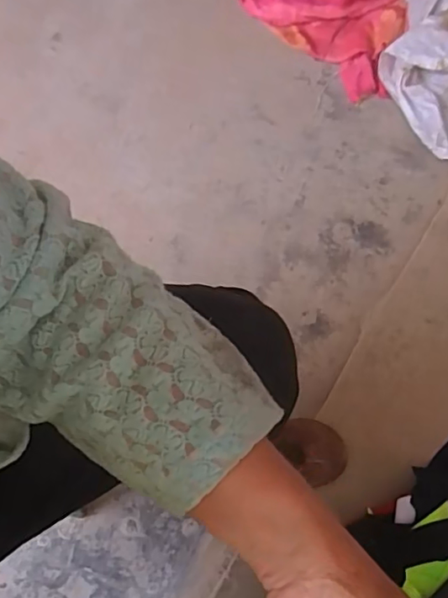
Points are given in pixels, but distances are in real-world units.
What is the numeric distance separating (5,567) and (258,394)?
24.58 inches

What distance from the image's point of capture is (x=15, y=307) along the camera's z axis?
0.271m

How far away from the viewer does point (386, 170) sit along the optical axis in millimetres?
1010

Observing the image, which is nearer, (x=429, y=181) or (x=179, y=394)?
(x=179, y=394)

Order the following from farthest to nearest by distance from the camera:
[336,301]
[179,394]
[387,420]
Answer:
[336,301] > [387,420] > [179,394]

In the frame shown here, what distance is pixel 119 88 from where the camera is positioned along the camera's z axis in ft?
3.449

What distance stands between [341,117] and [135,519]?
783mm

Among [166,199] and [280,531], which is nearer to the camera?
[280,531]

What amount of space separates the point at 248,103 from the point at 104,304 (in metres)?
0.863

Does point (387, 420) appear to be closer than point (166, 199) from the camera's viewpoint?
Yes

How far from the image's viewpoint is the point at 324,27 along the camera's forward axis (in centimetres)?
108.5

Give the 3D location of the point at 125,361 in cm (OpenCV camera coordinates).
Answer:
(-5.0, 3.3, 28.0)

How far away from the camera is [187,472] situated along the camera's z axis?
0.268 metres

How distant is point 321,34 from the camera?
109.0cm

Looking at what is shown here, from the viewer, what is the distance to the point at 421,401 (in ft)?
2.465

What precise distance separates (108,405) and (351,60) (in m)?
0.977

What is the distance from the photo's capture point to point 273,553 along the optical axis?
0.252 meters

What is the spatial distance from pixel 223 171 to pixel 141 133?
16.3 centimetres

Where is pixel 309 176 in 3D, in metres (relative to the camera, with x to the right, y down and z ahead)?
(0.151, -0.207, 0.991)

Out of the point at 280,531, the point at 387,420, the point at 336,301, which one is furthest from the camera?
the point at 336,301

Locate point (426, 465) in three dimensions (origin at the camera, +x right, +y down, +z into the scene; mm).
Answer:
(267, 221, 690)

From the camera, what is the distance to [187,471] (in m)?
0.268

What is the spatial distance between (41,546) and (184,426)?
0.602 m
